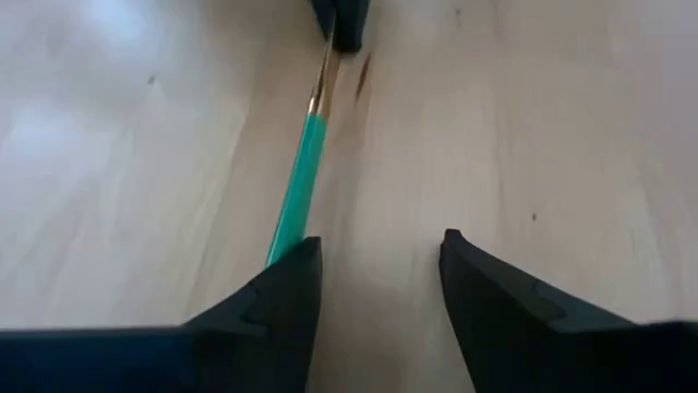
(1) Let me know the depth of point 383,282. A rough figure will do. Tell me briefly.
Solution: The distance between the lens and point 383,282 is 10 cm.
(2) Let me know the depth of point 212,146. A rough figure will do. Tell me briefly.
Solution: The distance between the lens and point 212,146 is 12 cm.
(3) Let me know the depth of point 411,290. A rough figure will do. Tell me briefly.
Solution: The distance between the lens and point 411,290 is 10 cm.
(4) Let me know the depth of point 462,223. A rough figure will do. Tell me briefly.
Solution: The distance between the lens and point 462,223 is 10 cm.
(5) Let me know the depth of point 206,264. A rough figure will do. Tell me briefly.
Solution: The distance between the lens and point 206,264 is 10 cm.
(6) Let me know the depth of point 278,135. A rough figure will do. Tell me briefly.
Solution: The distance between the lens and point 278,135 is 12 cm.
